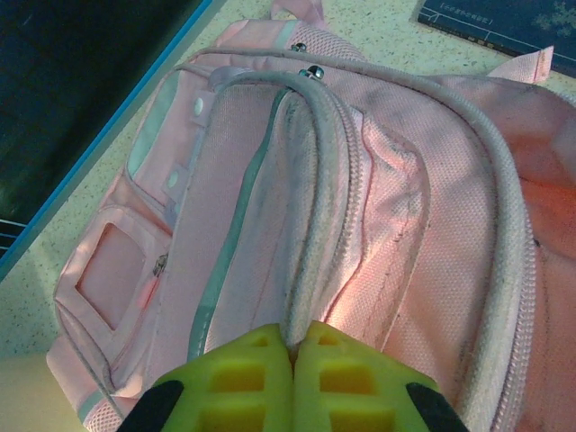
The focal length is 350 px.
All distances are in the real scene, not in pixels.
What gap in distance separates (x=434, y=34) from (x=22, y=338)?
54.2 cm

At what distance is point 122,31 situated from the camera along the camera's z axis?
387 millimetres

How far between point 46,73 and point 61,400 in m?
0.324

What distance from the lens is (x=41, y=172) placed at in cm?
41.4

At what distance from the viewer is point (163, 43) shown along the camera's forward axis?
1.406 ft

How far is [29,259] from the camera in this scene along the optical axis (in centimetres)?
41.5

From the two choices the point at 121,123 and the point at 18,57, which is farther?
the point at 121,123

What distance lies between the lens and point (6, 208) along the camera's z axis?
409 millimetres

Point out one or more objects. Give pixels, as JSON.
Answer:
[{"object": "student bag", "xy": [405, 226]}]

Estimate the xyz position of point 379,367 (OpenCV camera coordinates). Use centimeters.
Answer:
(1.8, 3.0, 6.8)

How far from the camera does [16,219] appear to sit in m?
0.424

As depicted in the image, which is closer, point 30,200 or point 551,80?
point 551,80

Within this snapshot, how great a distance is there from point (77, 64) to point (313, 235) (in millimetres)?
404

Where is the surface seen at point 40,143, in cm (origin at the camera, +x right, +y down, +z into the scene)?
(-28.0, -8.1, 39.2)

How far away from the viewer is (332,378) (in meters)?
0.070

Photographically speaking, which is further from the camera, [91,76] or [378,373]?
[91,76]

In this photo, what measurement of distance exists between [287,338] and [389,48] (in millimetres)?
341

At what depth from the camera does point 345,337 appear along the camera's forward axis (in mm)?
81
